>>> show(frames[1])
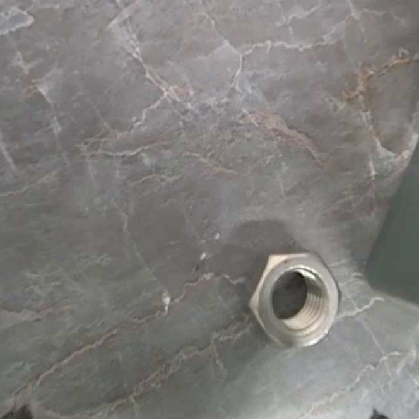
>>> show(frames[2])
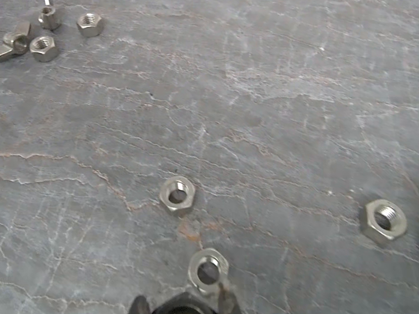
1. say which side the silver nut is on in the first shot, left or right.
right
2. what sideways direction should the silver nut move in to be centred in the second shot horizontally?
left
